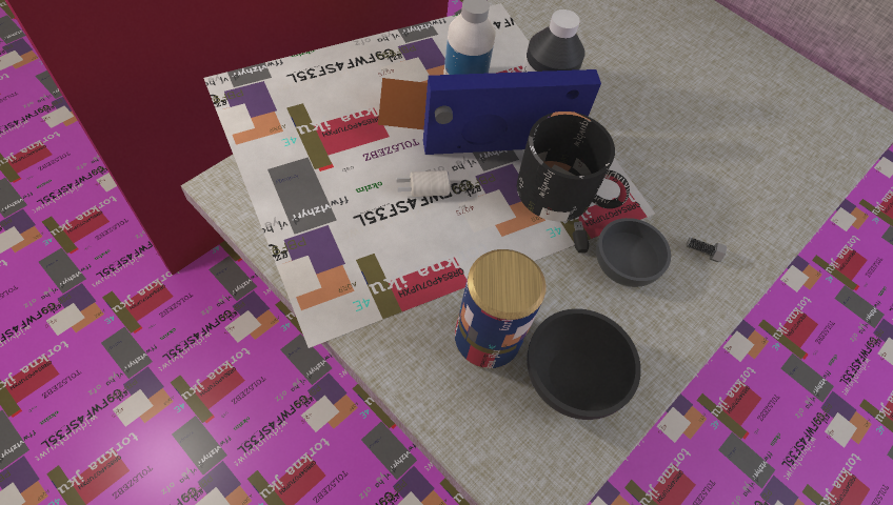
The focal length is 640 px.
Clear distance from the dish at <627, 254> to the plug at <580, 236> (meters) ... 0.008 m
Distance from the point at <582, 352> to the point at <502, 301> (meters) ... 0.155 m
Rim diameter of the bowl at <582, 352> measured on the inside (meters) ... 0.094 m
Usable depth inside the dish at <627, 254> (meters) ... 0.019 m
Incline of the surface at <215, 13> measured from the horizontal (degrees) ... 90°
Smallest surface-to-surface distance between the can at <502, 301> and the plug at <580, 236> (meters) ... 0.110 m
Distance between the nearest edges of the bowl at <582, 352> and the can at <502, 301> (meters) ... 0.005 m
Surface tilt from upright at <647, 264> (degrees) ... 90°
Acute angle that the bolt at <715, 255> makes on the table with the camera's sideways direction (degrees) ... 22°
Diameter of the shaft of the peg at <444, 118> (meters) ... 0.019 m
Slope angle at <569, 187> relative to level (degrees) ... 90°
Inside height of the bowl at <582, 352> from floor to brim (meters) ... 0.039 m
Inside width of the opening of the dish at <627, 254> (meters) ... 0.070 m
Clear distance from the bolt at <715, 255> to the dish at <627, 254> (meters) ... 0.031 m
